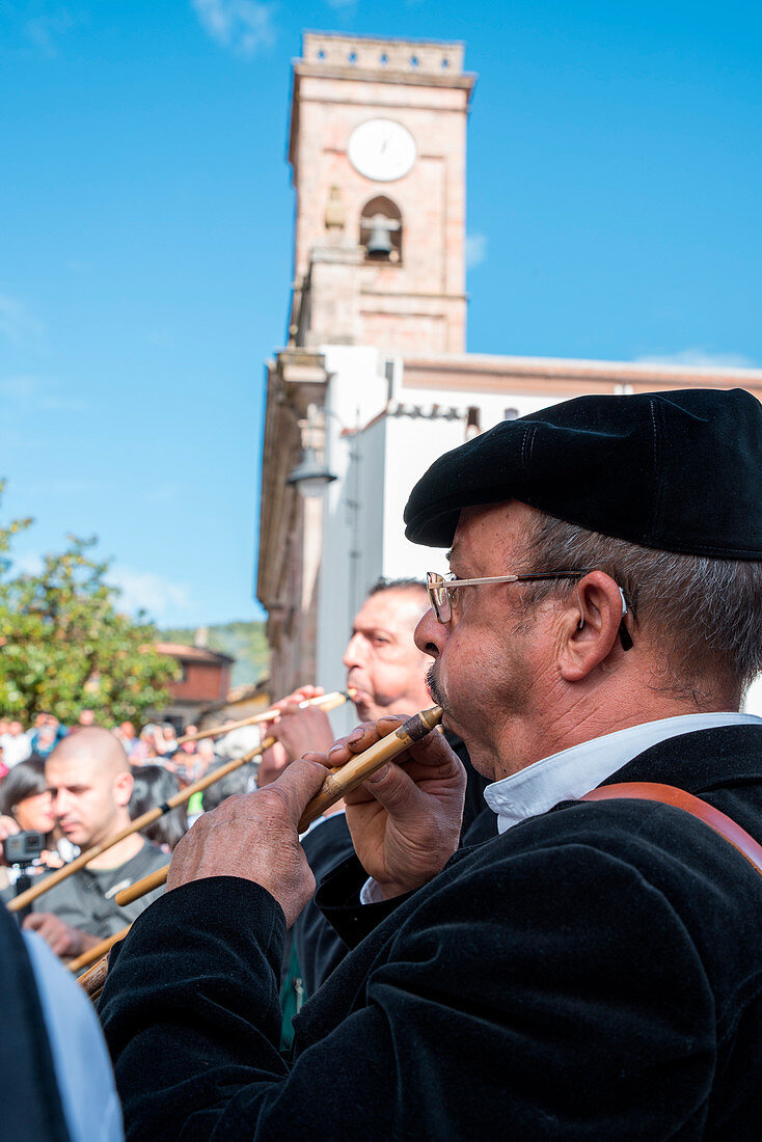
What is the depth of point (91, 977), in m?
1.61
